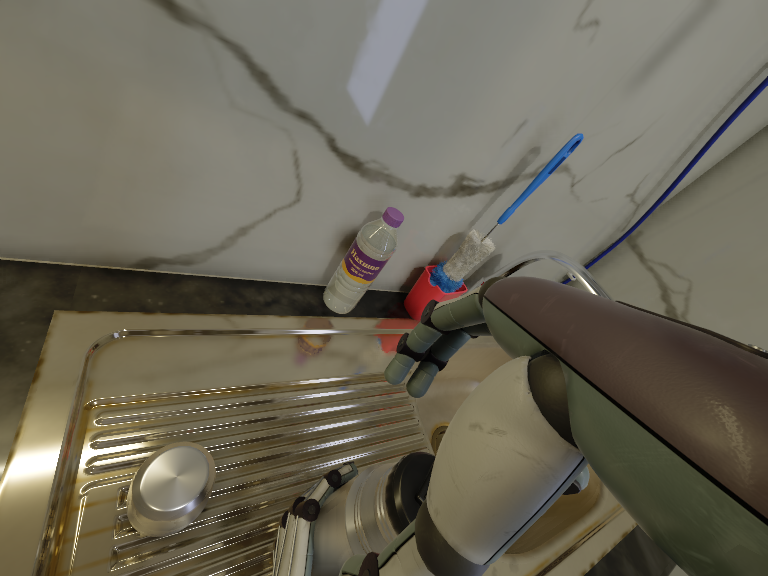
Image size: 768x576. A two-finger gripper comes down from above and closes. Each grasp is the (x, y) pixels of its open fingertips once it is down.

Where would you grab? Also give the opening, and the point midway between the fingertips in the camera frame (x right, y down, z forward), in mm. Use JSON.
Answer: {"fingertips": [[117, 487], [223, 488]], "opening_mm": 84, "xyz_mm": [-192, 182, 289]}

